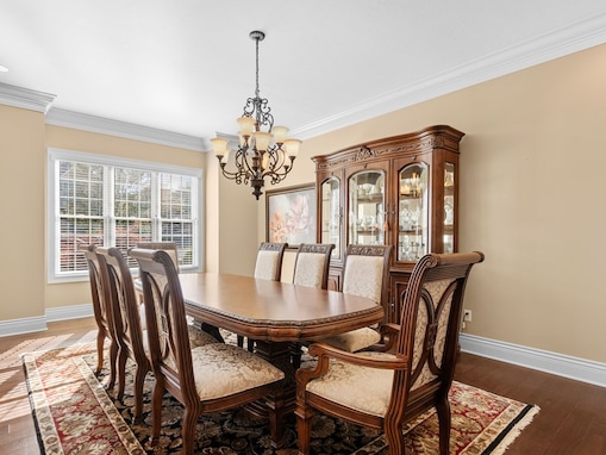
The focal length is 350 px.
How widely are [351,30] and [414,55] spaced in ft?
2.45

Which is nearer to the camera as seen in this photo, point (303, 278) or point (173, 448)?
point (173, 448)

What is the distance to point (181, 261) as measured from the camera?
570 centimetres

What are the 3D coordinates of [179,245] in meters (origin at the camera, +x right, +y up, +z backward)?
(-2.04, -0.30, -5.65)

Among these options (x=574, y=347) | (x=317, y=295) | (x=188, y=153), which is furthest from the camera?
(x=188, y=153)

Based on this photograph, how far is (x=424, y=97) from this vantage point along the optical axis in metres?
3.86

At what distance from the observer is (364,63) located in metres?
3.37

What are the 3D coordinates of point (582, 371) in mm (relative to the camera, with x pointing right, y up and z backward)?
(2190, -1130, -2867)

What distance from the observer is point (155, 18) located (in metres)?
2.58

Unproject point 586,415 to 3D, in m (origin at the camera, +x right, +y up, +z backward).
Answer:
(1.80, -1.19, -2.32)

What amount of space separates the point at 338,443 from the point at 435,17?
2.93m

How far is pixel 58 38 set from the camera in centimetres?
280

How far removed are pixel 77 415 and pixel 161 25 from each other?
279cm

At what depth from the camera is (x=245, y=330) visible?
1.67 metres

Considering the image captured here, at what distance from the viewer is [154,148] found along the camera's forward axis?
532cm

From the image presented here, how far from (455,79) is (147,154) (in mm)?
4225

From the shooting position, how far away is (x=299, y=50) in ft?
10.1

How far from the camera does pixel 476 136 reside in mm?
3474

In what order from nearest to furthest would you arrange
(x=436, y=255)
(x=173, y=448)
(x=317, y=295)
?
(x=436, y=255) < (x=173, y=448) < (x=317, y=295)

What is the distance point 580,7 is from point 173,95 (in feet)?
12.2

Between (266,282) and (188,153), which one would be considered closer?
(266,282)

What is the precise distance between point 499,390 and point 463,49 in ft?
9.14
